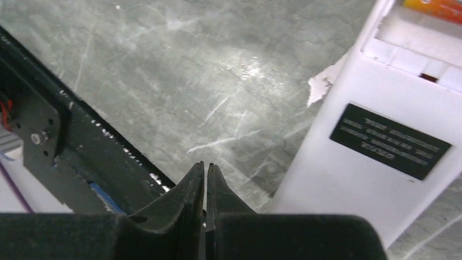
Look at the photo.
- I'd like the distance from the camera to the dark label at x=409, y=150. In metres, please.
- 0.100 m
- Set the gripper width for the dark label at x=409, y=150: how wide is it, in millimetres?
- 16 mm
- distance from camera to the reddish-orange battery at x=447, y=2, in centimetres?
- 8.5 cm
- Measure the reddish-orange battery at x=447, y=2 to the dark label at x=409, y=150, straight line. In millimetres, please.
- 50 mm
